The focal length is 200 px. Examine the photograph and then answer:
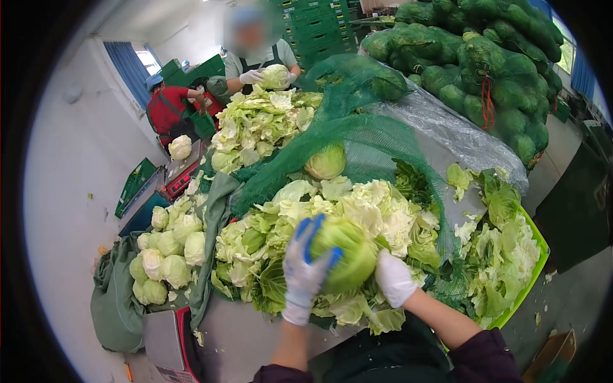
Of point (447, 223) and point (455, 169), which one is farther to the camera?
point (455, 169)

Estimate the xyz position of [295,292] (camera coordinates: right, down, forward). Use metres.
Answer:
(-0.051, 0.164, 0.324)

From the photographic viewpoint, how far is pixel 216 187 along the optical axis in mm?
651

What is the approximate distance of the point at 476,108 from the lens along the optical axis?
57.7cm

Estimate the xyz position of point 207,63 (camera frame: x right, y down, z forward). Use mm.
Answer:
(-1787, -2126, 2052)

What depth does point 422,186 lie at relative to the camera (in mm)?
546

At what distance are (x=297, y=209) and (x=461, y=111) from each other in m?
0.85

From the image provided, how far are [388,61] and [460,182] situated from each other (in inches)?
35.61

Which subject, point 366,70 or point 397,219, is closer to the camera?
point 397,219

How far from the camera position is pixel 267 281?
476 millimetres

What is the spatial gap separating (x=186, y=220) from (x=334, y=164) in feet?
1.98

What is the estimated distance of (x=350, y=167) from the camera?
0.67 meters

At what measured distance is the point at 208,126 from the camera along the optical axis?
1.63 meters

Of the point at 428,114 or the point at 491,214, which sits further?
the point at 428,114

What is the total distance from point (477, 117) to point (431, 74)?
303 mm

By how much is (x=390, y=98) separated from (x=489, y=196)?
64.8 cm

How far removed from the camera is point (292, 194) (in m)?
0.57

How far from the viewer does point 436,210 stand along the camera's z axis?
20.43 inches

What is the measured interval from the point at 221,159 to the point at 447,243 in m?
0.92

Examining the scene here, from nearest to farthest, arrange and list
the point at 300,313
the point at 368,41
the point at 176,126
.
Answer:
1. the point at 300,313
2. the point at 368,41
3. the point at 176,126

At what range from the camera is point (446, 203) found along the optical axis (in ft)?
1.77

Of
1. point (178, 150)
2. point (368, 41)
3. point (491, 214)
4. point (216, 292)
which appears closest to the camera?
point (491, 214)

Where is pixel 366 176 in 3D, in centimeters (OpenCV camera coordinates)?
(15.0, -8.9, 67.5)
